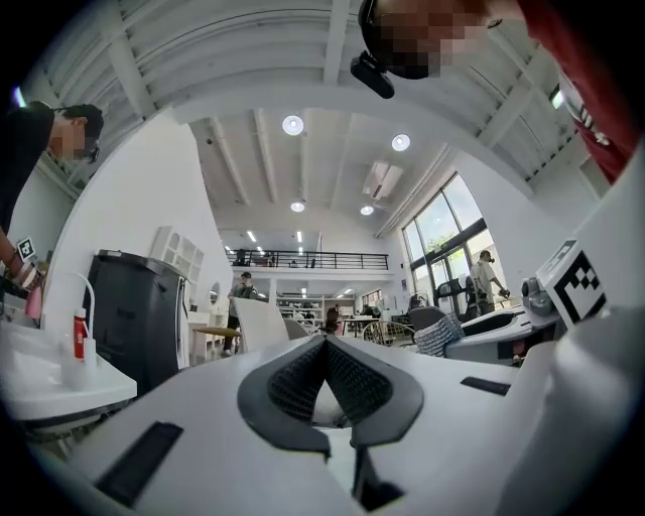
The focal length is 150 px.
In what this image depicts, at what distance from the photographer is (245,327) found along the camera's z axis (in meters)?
0.641

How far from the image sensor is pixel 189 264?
2.123 meters

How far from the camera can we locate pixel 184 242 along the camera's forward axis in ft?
6.487

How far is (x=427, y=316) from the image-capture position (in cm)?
63.7

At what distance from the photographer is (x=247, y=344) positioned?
59.5cm
